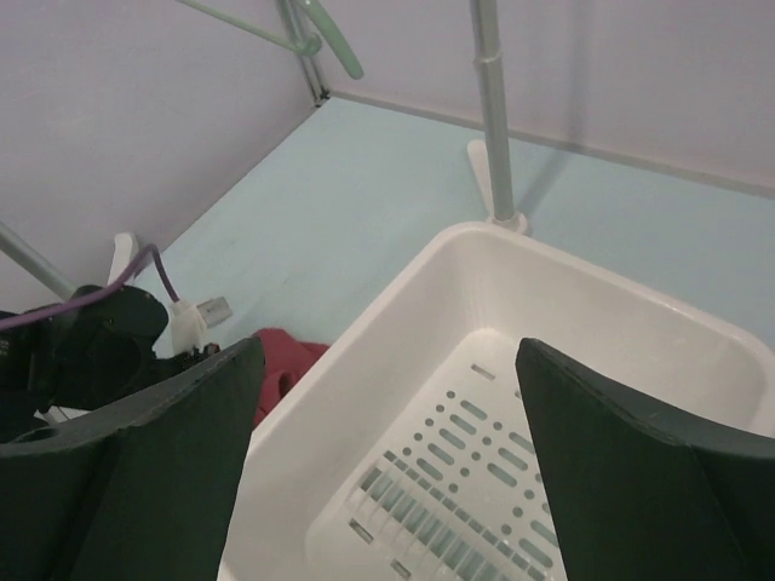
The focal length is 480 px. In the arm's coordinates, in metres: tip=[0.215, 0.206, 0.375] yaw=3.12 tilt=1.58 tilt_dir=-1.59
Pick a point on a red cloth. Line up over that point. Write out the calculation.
Red cloth: at (288, 356)
Where the gripper would land: (484, 554)
Gap right in the picture ≈ -0.203 m
Gap up in the picture ≈ 0.214 m
Picture right, in the arm's axes = (cos(yaw), sin(yaw)) = (cos(3.12), sin(3.12)) = (-1.000, 0.022)
Picture up, in the arm's axes = (-sin(yaw), cos(yaw)) = (-0.022, -1.000)
Move = gap right × picture right + gap up × picture up = -0.203 × (-1.000, 0.022) + 0.214 × (-0.022, -1.000) = (0.198, -0.218) m
Target = tip + move = (0.215, 0.206) + (0.198, -0.218) = (0.413, -0.012) m
Distance to move = √(0.198² + (-0.218)²) = 0.294 m
Lined up before moving (within 0.02 m)? 0.294 ≥ 0.02, so no
